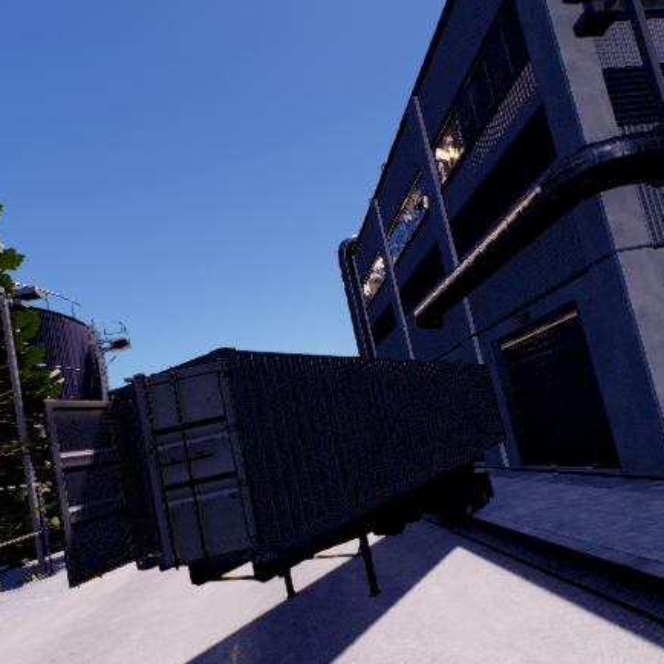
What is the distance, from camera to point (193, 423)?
552 cm

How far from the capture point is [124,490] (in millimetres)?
6353

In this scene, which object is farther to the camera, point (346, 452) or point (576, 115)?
point (576, 115)

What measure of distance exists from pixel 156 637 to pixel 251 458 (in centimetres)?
455

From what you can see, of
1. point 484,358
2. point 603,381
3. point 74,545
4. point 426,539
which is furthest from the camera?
point 484,358

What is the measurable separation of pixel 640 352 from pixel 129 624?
1163 centimetres

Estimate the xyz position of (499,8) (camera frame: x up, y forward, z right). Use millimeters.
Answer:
(8700, 14300, 4614)

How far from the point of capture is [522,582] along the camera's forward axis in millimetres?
6384

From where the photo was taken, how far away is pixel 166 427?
18.1ft

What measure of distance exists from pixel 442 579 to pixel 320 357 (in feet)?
13.1

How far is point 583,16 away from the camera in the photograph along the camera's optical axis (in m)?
11.0

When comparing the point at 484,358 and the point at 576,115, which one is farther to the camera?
the point at 484,358

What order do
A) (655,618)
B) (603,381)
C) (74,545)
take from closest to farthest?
(655,618), (74,545), (603,381)

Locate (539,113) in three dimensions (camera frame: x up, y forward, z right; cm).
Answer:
(552, 1314, 538)

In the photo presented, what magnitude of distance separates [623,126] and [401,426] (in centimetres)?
908

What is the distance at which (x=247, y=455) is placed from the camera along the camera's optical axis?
17.7 ft

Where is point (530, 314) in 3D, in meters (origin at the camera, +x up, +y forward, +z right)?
(0.46, 14.73, 6.02)

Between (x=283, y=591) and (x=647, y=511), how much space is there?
6.40 m

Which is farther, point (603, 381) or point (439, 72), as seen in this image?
point (439, 72)

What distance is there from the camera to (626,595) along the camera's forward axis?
16.7 feet

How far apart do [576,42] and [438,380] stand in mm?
8465

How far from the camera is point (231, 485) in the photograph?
5.37 meters

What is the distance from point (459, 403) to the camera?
1181 centimetres
